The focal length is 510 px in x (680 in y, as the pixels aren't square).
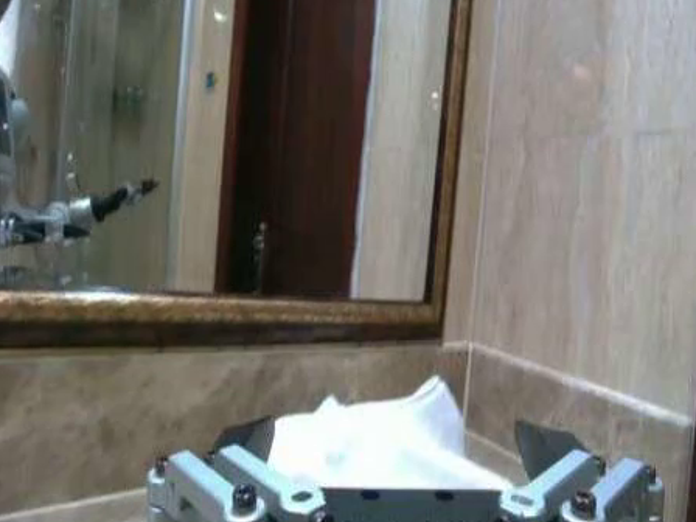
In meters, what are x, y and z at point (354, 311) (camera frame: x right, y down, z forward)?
(0.012, 0.054, 0.730)

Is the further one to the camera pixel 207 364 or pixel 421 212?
pixel 421 212

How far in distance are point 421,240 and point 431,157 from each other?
12.5 centimetres

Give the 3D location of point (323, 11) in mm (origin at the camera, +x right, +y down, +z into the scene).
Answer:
(-67, -547, 1478)

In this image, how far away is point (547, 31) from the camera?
809 millimetres

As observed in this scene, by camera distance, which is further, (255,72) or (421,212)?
(255,72)

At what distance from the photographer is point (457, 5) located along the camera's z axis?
32.55 inches

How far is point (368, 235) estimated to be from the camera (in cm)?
113.6

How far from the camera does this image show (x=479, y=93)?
0.902 m

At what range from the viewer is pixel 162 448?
1.980 ft

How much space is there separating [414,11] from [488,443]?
68.4cm

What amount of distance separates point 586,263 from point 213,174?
4.508 ft

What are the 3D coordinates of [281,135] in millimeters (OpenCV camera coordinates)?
(-208, -302, 1633)

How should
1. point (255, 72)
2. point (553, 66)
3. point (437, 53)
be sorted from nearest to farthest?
point (553, 66)
point (437, 53)
point (255, 72)

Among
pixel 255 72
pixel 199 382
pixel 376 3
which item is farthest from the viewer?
pixel 255 72

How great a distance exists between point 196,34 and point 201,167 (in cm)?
41.4

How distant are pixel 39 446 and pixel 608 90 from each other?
802 mm

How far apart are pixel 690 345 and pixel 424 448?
358mm

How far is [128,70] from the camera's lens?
1.268 metres

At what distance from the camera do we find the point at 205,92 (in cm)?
190.4

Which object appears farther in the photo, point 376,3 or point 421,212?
point 376,3

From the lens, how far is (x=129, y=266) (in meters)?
2.298

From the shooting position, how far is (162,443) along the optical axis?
1.978 ft
